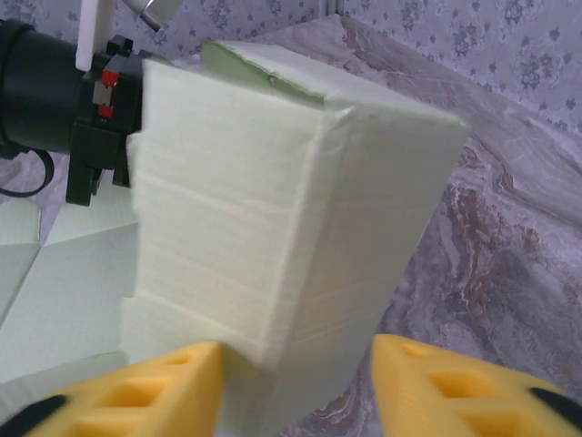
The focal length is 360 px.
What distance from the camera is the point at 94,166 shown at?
0.526 feet

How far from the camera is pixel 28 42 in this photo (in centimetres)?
16.1

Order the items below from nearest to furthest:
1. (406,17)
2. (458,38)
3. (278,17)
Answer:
(458,38), (406,17), (278,17)

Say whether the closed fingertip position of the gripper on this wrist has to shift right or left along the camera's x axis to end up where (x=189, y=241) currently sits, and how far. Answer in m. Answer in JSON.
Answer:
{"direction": "left", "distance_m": 0.025}

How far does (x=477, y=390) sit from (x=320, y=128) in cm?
5.9

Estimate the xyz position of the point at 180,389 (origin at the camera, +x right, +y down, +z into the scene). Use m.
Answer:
(-0.021, 0.032, 0.066)

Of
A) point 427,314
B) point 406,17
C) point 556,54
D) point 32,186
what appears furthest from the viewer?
point 406,17

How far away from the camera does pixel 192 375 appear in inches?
2.83

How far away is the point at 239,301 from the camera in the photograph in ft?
0.27

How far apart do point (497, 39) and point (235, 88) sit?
558 millimetres

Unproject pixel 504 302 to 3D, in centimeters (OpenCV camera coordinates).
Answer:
(17.5, 6.9, 29.0)

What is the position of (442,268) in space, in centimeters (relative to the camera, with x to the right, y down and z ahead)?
(13.3, 4.4, 31.4)

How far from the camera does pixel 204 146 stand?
0.07 metres

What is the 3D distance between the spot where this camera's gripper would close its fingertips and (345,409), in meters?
0.18

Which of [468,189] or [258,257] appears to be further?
[468,189]

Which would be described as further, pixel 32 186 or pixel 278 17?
pixel 278 17

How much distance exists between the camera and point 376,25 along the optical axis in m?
0.67

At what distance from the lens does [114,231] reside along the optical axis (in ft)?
0.69

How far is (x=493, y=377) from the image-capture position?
0.07m

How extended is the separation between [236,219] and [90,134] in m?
0.11

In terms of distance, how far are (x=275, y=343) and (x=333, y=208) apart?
0.04 meters

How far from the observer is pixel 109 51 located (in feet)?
0.61

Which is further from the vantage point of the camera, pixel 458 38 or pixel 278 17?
pixel 278 17

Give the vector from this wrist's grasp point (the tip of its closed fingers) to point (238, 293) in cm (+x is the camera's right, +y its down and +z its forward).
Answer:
(-1.3, -1.8, -1.1)

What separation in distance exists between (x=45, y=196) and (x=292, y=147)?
42.4cm

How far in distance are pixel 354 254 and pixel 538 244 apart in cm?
32.4

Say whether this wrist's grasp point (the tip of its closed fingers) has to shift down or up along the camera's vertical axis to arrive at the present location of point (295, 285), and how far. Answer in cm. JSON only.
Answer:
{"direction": "up", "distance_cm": 2.1}
